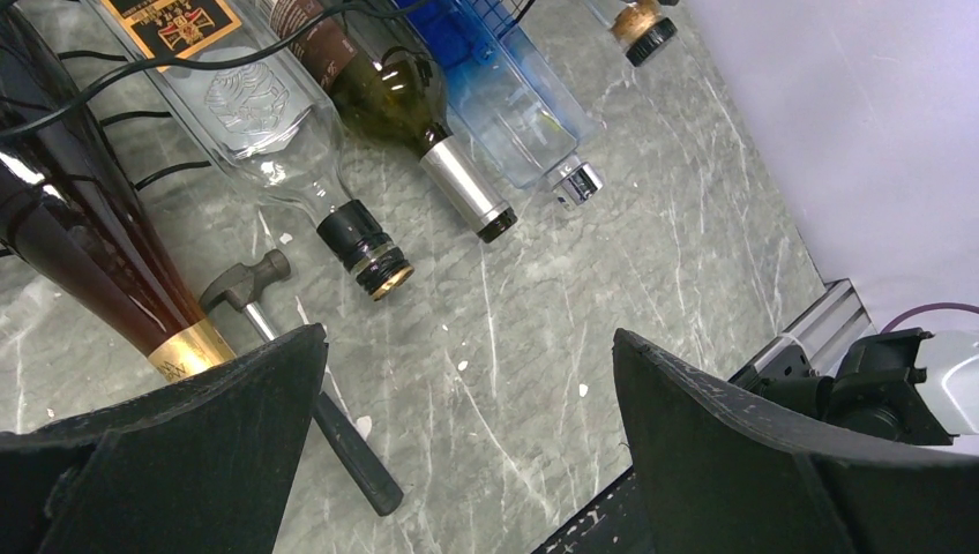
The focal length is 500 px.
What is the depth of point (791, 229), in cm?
62.4
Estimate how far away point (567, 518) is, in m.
0.35
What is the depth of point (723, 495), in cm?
8.1
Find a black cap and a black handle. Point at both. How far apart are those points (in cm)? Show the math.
Black cap: at (501, 224), depth ≈ 31.5 cm
Black handle: at (358, 458), depth ≈ 28.6 cm
Offset in the image plane ≈ 16.1 cm
Depth offset = 31.5 - 28.6 = 2.9 cm
Total distance = √(offset in the image plane² + depth offset²) = √(16.1² + 2.9²) = 16.4 cm
